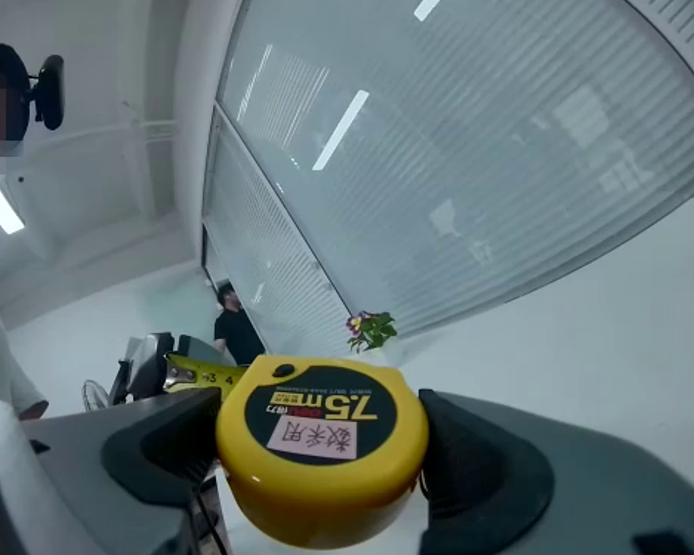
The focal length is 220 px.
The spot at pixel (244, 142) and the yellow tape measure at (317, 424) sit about 119.4 cm from each other.
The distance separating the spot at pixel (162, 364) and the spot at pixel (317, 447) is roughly 10.7 cm.
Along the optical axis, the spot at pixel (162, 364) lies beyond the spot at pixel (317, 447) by 3.5 cm.
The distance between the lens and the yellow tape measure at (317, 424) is 7.6 cm.
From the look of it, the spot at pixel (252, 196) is 103.9 cm from the camera.
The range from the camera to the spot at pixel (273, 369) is 9.6 cm.
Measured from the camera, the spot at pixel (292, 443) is 6.8 cm away.
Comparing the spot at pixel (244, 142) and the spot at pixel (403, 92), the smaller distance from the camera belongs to the spot at pixel (403, 92).
